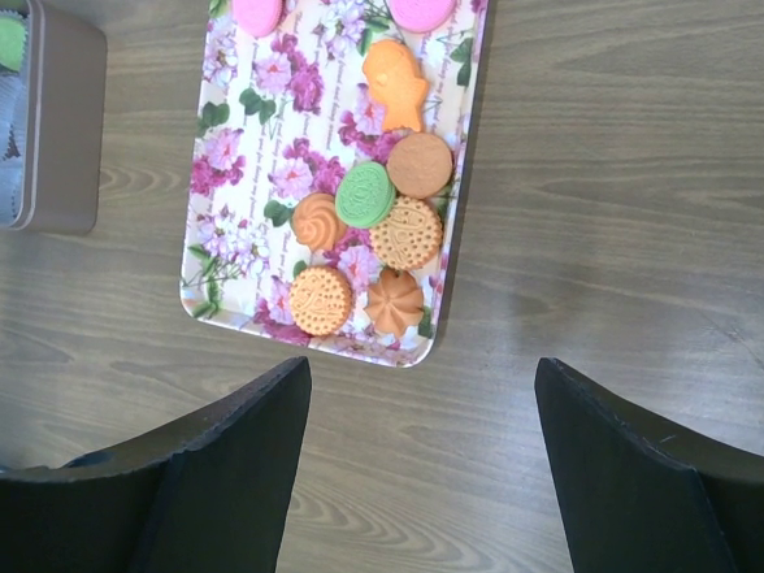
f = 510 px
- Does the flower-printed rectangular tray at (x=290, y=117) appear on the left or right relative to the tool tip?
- Left
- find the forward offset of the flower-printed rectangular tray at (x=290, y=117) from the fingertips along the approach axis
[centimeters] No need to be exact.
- About 26 cm
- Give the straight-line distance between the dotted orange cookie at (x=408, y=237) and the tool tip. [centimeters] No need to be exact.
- About 19 cm
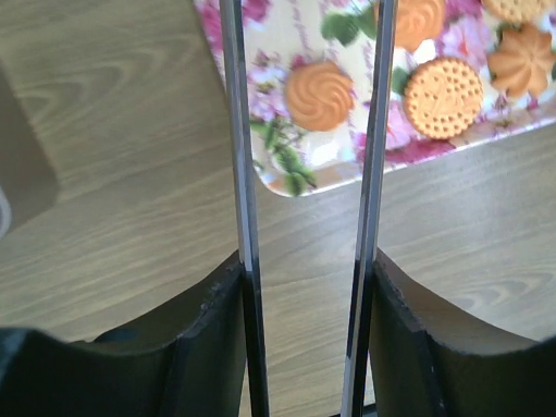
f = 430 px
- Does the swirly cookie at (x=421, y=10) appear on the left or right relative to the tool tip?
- Right
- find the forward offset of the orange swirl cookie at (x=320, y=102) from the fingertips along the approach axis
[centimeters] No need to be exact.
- About 12 cm
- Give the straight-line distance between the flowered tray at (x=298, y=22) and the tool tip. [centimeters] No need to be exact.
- About 16 cm
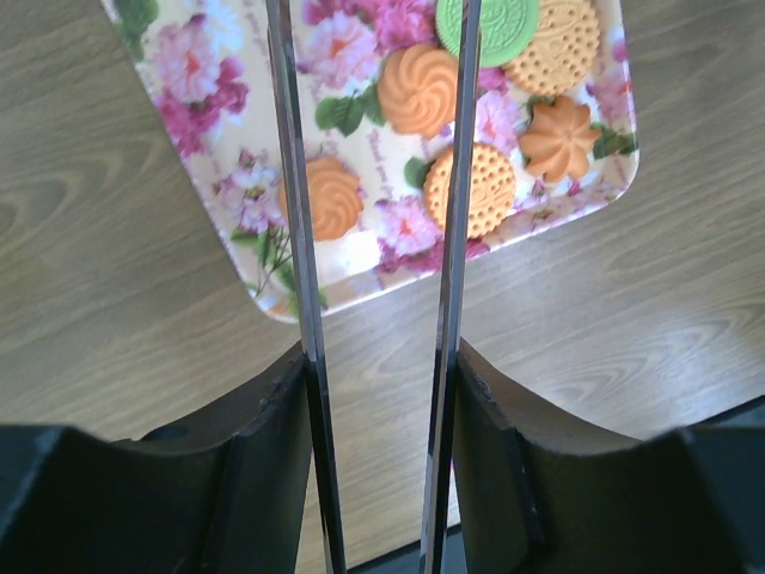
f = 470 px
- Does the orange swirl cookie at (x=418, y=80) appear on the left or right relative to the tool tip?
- Right
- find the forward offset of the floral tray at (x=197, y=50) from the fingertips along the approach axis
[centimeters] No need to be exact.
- About 13 cm
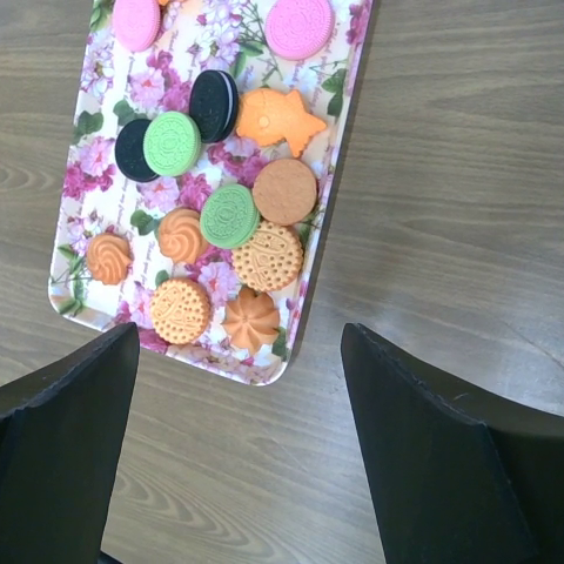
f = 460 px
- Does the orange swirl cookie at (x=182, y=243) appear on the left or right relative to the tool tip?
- Left
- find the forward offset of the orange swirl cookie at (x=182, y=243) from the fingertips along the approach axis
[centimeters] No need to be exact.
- About 15 cm
